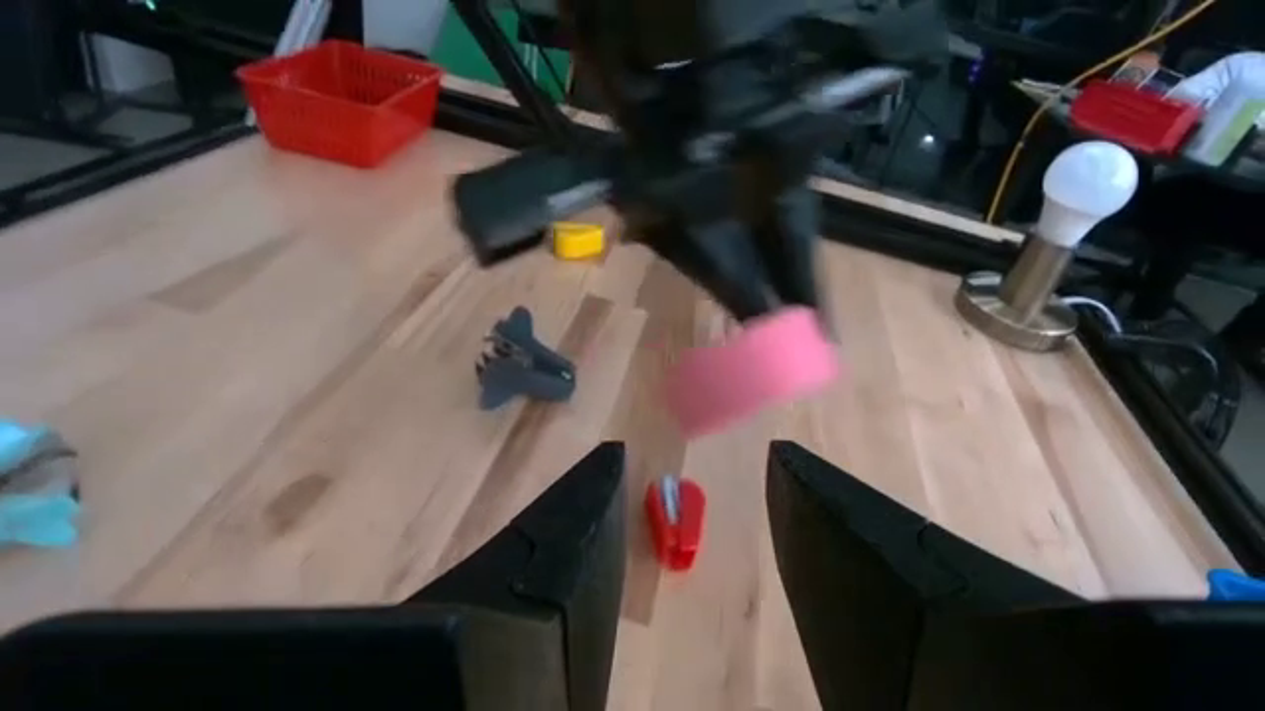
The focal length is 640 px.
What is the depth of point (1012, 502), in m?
0.358
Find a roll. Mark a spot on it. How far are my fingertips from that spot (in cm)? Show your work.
Where the fingertips would meet: pixel (705, 464), depth ~ 10.9 cm
Roll: pixel (754, 370), depth ~ 18.9 cm
Ahead = object depth - fingertip depth = 18.9 - 10.9 = 8.0 cm
Right of the fingertips ~ 2.2 cm
Down from the fingertips ~ -1.4 cm
Straight-line distance = sqrt(ahead**2 + right**2 + down**2) = sqrt(8.0**2 + 2.2**2 + (-1.4)**2) = 8.4 cm
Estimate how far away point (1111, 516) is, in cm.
36.7
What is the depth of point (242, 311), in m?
0.348
